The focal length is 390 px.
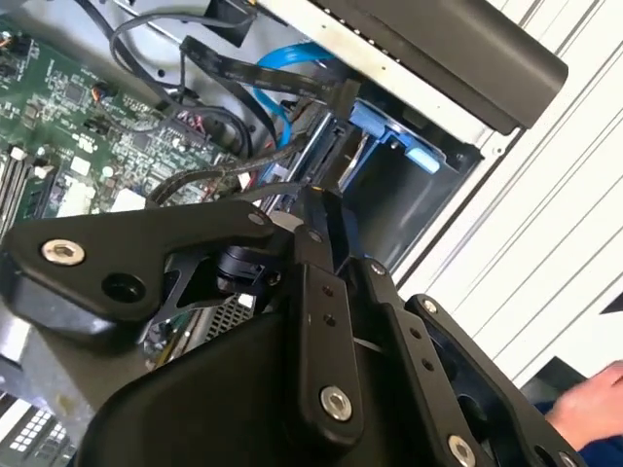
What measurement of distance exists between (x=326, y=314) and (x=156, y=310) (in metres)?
0.035

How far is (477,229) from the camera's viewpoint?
35.6 centimetres

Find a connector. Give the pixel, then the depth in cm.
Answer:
(336, 91), 14.2 cm

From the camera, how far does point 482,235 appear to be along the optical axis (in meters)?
0.358

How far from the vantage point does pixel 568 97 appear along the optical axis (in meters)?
0.309

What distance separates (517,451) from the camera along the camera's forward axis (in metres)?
0.080

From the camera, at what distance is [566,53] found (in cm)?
29.7

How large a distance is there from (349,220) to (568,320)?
357 millimetres

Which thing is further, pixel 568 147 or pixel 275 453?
pixel 568 147

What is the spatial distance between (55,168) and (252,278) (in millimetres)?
293

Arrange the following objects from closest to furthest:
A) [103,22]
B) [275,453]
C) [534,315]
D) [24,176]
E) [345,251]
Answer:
1. [275,453]
2. [345,251]
3. [103,22]
4. [24,176]
5. [534,315]

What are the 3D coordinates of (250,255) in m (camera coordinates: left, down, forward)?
(0.016, 0.007, 0.107)

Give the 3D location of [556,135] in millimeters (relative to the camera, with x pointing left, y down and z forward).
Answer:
(-207, -81, 320)

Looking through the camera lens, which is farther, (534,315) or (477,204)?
(534,315)

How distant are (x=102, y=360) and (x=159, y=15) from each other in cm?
20.4

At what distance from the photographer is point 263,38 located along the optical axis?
213mm

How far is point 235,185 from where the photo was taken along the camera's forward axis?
292 mm

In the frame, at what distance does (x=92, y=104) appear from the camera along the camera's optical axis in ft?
0.993

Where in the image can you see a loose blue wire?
(286, 58)
